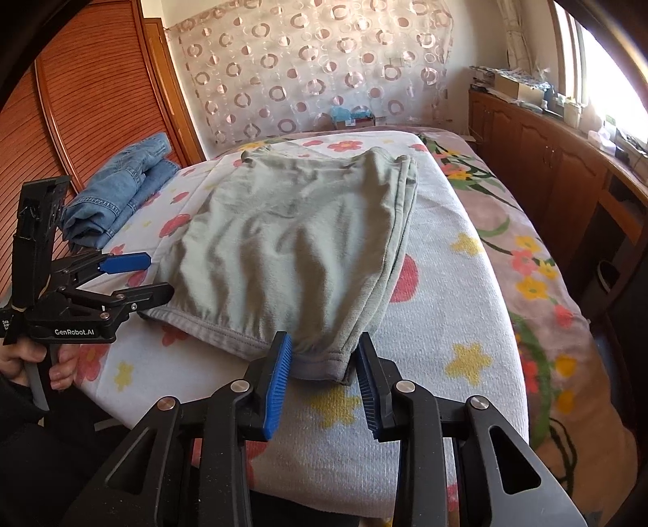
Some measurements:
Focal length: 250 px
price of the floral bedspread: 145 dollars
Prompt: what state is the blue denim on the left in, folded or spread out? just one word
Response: folded

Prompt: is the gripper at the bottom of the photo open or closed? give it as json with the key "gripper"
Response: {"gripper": "open"}

Prompt: camera-to-pants located at [292, 239] minus camera-to-point at [444, 402] in centimeters?
Response: 12.7

Prompt: Using depth, how far is the pants located at [292, 239] from the point at [143, 249] in centimeters?
Response: 21.8

Prompt: What's the distance to the point at [415, 420] from the camera position in centimeters?
Response: 6.1

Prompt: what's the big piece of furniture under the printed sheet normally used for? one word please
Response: sleeping

Prompt: Is distance camera to the point at [272, 319] smaller than 9 centimeters? Return a boolean.
Response: False

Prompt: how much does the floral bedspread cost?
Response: 145 dollars

